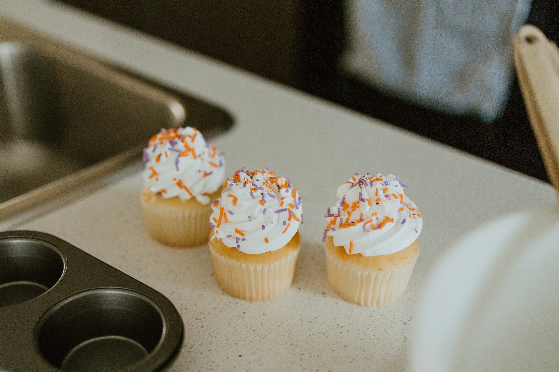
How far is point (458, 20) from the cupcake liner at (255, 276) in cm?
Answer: 35.5cm
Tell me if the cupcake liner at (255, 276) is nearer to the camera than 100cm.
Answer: Yes
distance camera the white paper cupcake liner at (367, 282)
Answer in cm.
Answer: 57.9cm
